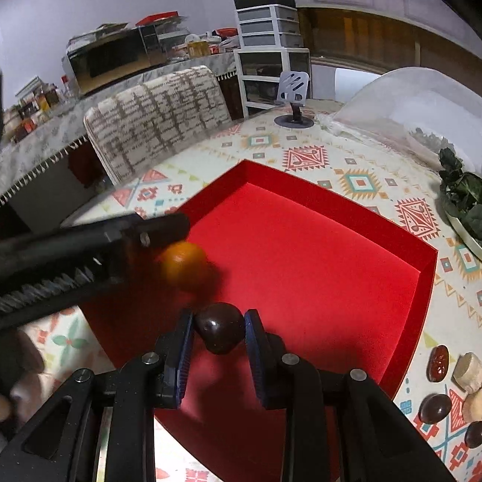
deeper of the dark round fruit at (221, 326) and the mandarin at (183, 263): the mandarin
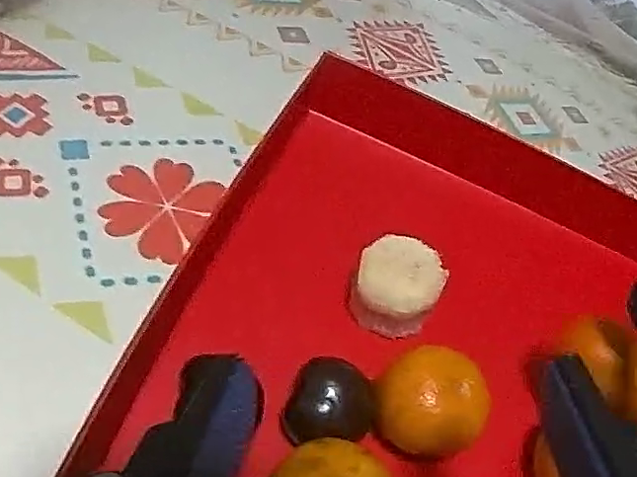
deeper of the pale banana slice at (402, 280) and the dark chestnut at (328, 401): the pale banana slice
